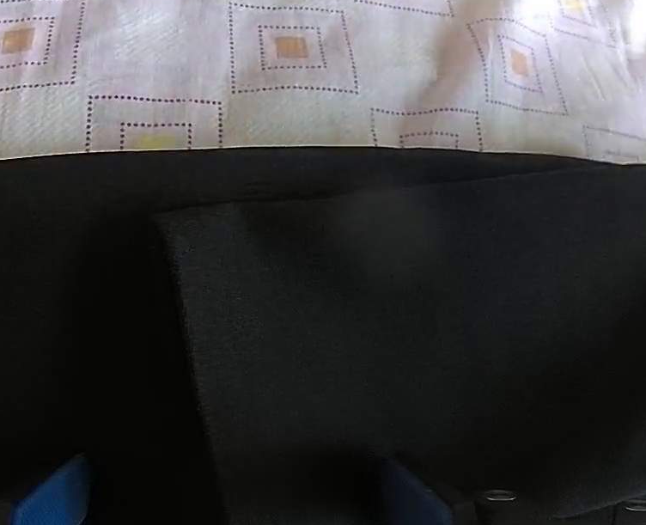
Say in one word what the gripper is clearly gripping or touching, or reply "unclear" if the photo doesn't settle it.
Unclear

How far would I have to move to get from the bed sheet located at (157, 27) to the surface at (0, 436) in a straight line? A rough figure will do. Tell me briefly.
roughly 132 mm

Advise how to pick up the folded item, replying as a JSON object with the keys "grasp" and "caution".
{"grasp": "pinch a free edge or corner of the top layer", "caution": "lift slowly so the layers don't slip or bunch up"}

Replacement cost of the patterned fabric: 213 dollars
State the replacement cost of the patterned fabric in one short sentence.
The replacement cost of the patterned fabric is 213 dollars.

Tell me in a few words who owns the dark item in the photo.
Can't tell from the photo.

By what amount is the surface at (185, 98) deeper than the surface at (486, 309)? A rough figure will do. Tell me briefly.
26 mm farther.

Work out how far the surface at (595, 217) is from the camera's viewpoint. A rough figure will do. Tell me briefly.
Around 172 mm.

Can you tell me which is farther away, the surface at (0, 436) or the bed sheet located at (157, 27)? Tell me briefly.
The bed sheet located at (157, 27) is the farther one.

